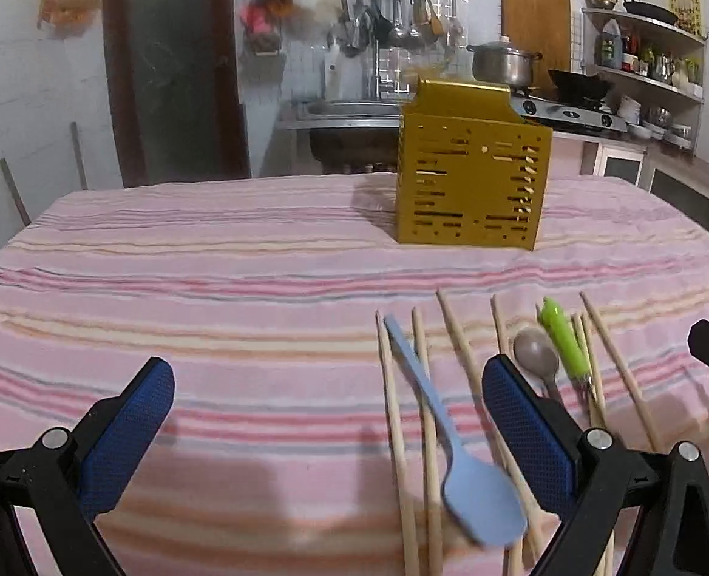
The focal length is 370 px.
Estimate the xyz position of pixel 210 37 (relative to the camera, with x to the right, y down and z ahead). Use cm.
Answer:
(-60.2, -106.6, 125.7)

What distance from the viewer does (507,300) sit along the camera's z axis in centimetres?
29.2

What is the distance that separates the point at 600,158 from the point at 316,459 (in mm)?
1537

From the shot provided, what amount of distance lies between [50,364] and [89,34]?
1.795 metres

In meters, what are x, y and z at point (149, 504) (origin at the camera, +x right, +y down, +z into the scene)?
(-0.098, 0.111, 0.144)

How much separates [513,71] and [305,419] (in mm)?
1404

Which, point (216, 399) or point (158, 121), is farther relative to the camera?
point (158, 121)

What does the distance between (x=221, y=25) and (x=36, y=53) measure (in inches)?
34.02

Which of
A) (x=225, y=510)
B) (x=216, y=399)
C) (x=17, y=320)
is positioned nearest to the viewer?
(x=225, y=510)

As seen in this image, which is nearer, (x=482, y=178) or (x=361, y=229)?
(x=482, y=178)

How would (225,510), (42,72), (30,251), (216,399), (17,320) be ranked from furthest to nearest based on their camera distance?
(42,72) > (30,251) > (17,320) > (216,399) > (225,510)

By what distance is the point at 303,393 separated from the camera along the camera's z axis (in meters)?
0.217

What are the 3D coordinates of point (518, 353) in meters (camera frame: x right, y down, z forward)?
(0.110, 0.045, 0.234)

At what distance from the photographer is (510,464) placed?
0.171 metres

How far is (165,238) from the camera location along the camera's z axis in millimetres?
370

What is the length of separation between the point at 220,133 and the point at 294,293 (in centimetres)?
150.3

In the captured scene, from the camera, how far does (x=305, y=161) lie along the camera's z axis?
4.124 ft

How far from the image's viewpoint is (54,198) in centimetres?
123.9

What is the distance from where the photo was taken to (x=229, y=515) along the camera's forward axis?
5.81 inches

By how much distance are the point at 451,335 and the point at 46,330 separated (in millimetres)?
322

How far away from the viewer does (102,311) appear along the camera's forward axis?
260 millimetres

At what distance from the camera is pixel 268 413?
203mm

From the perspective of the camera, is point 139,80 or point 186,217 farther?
point 139,80
